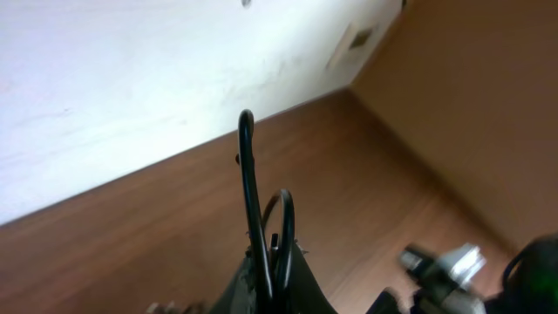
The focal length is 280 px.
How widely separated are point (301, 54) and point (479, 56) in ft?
1.470

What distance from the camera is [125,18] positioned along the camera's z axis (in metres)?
0.314

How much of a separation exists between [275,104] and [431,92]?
1.478 ft

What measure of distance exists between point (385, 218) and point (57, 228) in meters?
0.667

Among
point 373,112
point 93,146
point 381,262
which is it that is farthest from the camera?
point 373,112

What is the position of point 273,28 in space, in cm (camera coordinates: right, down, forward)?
(-1.1, -22.4, 49.0)

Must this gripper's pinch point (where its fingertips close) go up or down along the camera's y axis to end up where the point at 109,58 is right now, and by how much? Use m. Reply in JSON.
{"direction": "up", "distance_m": 0.152}

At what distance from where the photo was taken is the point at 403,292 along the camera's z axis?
597 mm

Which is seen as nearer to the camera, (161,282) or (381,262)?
(161,282)

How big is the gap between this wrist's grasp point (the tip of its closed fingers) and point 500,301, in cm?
31.2

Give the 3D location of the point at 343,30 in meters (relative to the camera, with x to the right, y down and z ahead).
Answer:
(0.151, -0.299, 0.662)

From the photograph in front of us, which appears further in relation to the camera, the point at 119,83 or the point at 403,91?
the point at 403,91

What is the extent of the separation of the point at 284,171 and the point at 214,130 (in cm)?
18.7

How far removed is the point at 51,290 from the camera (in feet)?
1.322

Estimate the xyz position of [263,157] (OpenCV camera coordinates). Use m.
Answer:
(-0.038, 0.000, 0.678)

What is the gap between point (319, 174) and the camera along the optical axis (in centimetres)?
70.5

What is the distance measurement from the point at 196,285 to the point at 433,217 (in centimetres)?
62.7

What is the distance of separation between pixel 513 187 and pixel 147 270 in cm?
88.9

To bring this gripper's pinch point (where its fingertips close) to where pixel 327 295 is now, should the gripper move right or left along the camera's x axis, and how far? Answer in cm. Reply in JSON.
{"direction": "right", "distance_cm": 9.2}

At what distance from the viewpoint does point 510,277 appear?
0.896 feet

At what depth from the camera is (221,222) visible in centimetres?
54.9

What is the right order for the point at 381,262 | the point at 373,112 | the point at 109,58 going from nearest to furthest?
1. the point at 109,58
2. the point at 381,262
3. the point at 373,112

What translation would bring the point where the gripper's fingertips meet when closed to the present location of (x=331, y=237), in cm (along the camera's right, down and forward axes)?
(11.4, 14.0, 51.8)

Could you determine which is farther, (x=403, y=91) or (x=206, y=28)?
(x=403, y=91)

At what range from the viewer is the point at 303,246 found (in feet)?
1.904

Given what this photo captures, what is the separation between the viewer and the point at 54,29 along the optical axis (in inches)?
10.86

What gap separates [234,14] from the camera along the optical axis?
16.19 inches
